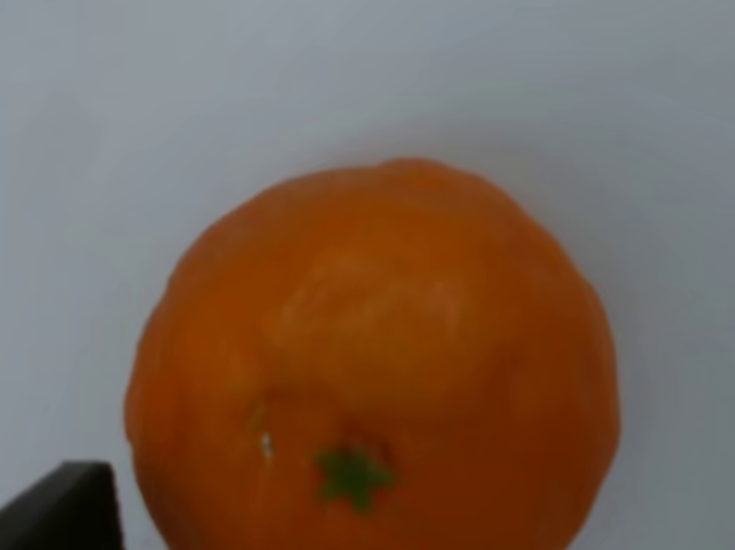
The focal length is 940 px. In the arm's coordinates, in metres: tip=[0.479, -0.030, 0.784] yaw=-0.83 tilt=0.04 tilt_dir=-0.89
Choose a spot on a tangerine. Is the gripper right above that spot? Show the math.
Tangerine: pixel (372, 403)
Spot straight below the gripper: (461, 505)
Error right in the image ≈ -0.011 m
Error up in the image ≈ 0.017 m
Image right, in the arm's axes = (cos(yaw), sin(yaw)) = (cos(-0.83), sin(-0.83)) = (0.675, -0.738)
Image up, in the arm's axes = (-sin(yaw), cos(yaw)) = (0.738, 0.675)
Move = error right × image right + error up × image up = -0.011 × (0.675, -0.738) + 0.017 × (0.738, 0.675) = (0.005, 0.020) m
New position = tip + move = (0.479, -0.030) + (0.005, 0.020) = (0.484, -0.010) m
Distance to move = √(0.005² + 0.020²) = 0.021 m
Lined up (within 0.02 m)? 0.021 ≥ 0.02, so no
